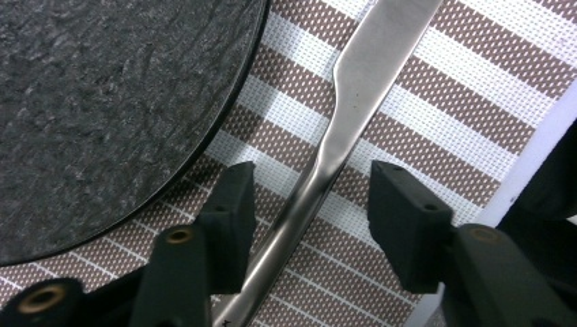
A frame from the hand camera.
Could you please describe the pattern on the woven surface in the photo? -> It has brown and white stripes with a woven, speckled texture.
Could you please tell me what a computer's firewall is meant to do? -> Block unwanted network traffic
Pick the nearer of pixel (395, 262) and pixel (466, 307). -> pixel (466, 307)
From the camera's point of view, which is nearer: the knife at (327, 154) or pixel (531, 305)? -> pixel (531, 305)
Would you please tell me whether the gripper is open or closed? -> The gripper is open, with a gap between its two black fingers.
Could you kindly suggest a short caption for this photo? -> Robot gripper above a metal knife
